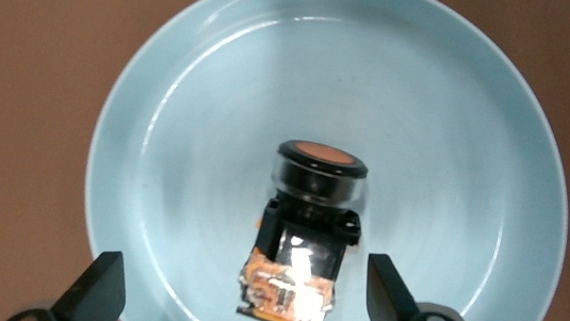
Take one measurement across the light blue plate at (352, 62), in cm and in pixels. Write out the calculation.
Actual span ≈ 18.2 cm
Edge pixels: (87, 171), (562, 171)
Span in the image = 562 - 87 = 475 px
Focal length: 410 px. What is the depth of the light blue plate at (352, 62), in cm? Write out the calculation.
Distance = focal length * actual span / span in the image = 410 * 18.2 / 475 = 15.7 cm
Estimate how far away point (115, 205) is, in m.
0.180
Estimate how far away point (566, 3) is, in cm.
16.0
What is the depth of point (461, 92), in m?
0.159
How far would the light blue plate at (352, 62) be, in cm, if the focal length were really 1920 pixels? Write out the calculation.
Distance = focal length * actual span / span in the image = 1920 * 18.2 / 475 = 73.6 cm
